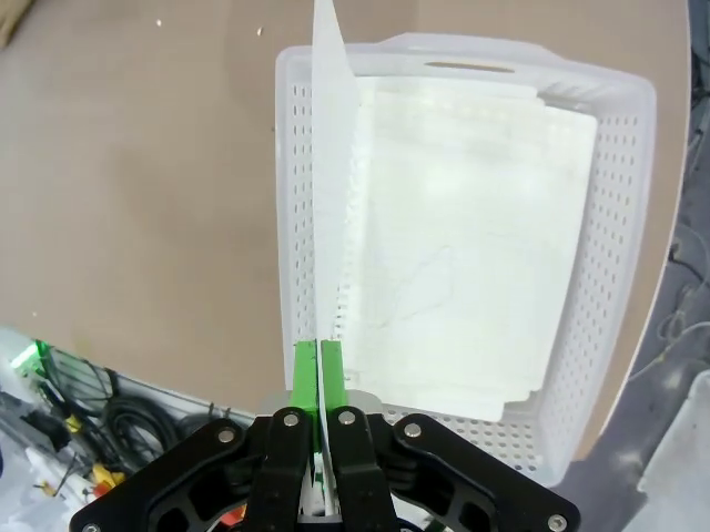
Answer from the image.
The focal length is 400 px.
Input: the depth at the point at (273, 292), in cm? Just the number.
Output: 33.7
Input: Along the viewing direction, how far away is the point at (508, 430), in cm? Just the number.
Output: 31.0
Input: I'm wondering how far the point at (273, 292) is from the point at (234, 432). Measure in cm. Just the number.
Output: 24.6
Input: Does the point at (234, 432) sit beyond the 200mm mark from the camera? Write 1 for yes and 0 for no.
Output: 0
